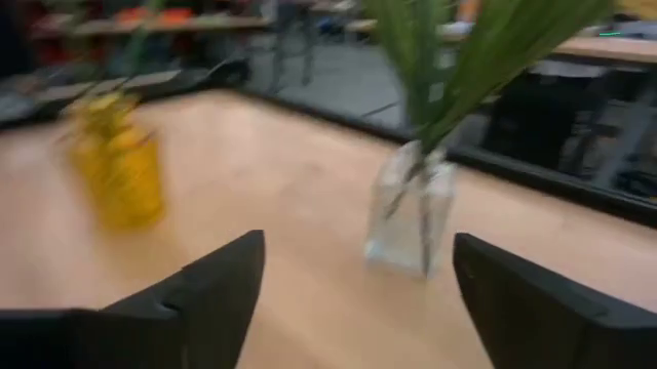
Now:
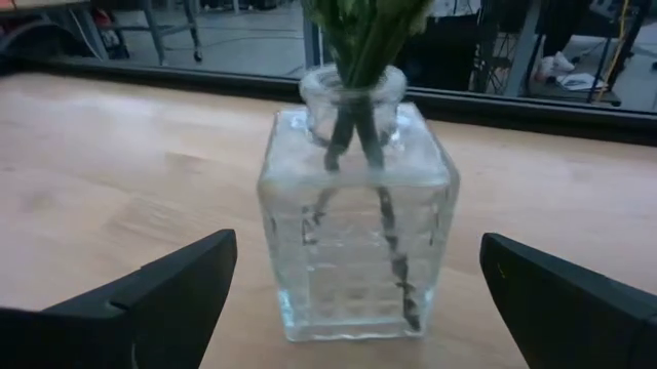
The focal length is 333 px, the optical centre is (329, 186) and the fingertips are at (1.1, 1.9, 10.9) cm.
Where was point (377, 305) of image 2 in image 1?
[409, 257]
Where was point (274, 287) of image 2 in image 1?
[366, 238]
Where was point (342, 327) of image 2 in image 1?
[392, 263]
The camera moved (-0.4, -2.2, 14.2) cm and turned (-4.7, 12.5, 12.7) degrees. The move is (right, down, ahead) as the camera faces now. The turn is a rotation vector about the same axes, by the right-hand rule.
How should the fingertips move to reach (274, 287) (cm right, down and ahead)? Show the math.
Same point in image 1: (366, 238)
Lens distortion: small
Without the rotation = (366, 238) rotated by (4.7, -12.5, -12.7) degrees = (301, 209)
Shift in y = 209 - 287 = -78 px
Pixels from centre = 209 - 186 = 23 px
Depth = (focal length * move down - pixels from centre * move ahead) / shift = (333 * (-2.2) - 23 * 14.2) / (-78) = (-732.6 - 326.6) / (-78) = -1059.2 / (-78) = 13.6 cm
Right of the camera = (x - centre x) * depth / focal length = (274 - 329) * 13.6 / 333 = -2.2 cm
Down from the camera = (y - centre y) * depth / focal length = (287 - 186) * 13.6 / 333 = 4.1 cm
Offset = (right, down, depth) - fingertips = (-2.2, 4.1, 13.6) - (1.1, 1.9, 10.9) = (-3.3, 2.2, 2.7) cm
Would closing now pinch that exact spot? no
